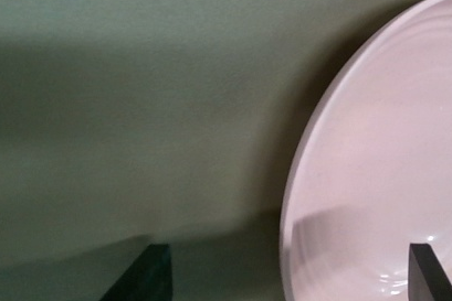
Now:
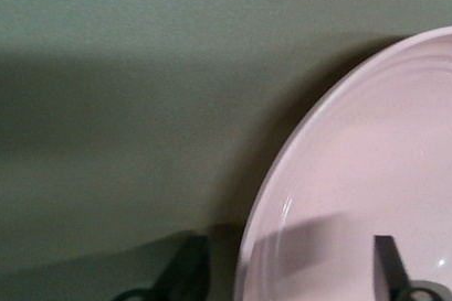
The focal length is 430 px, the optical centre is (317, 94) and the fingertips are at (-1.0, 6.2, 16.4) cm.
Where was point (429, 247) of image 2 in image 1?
[431, 223]
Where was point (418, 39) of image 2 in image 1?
[435, 0]
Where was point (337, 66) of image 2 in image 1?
[356, 31]
